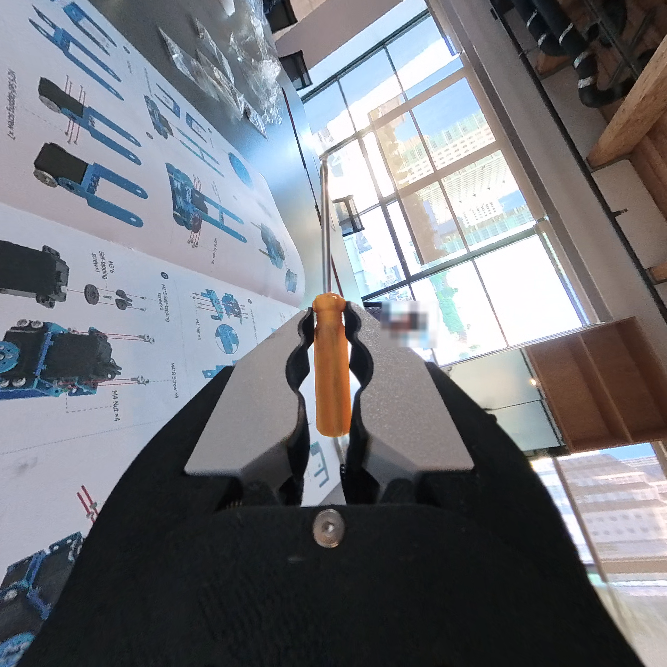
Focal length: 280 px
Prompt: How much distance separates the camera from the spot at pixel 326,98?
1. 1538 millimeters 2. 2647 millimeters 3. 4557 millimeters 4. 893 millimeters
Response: 3.

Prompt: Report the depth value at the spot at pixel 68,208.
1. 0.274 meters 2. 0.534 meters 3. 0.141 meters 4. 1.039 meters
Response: 3.

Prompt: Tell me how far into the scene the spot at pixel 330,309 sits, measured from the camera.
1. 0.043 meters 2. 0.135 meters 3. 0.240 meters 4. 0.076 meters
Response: 2.

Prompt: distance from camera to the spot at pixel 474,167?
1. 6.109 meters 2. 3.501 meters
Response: 2.

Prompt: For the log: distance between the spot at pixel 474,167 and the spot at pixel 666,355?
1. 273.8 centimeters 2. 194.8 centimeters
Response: 1.

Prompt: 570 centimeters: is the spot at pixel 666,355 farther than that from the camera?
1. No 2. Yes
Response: 1.

